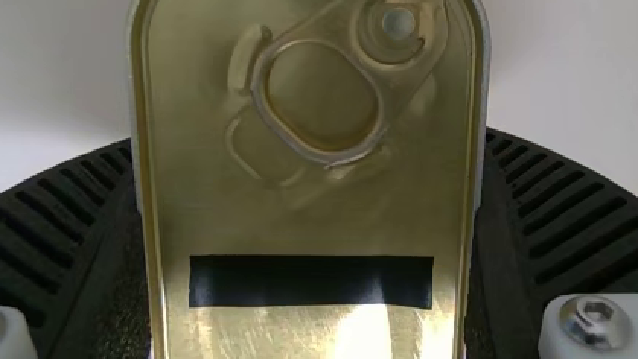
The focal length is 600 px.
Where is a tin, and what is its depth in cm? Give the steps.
Pixel: (312, 198)
Opposite edges: (139, 201), (478, 201)
Size in the image = 478 - 139 = 339 px
True size ≈ 5.0 cm
Depth = focal length × true size / size in the image = 600 × 5.0 / 339 = 8.8 cm
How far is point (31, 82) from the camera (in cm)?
14.0
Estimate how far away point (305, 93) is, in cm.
8.5
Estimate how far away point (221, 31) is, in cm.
8.3
